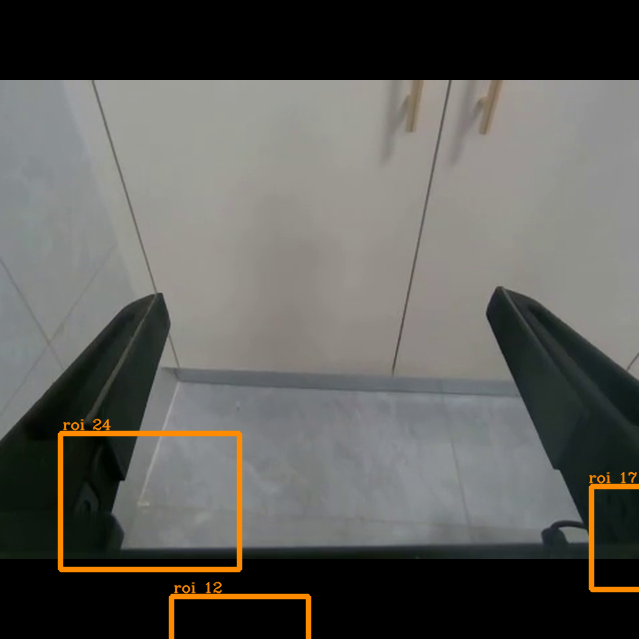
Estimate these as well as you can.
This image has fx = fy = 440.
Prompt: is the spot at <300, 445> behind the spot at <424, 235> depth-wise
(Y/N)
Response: Y

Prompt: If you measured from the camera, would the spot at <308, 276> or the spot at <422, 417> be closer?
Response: the spot at <308, 276>

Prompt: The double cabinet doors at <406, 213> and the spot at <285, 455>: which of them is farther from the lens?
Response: the spot at <285, 455>

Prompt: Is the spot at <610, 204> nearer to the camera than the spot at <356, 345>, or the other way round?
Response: the spot at <610, 204>

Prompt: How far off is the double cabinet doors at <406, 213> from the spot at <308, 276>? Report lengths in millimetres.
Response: about 169 mm

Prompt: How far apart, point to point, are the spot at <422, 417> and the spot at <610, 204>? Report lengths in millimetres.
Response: about 483 mm

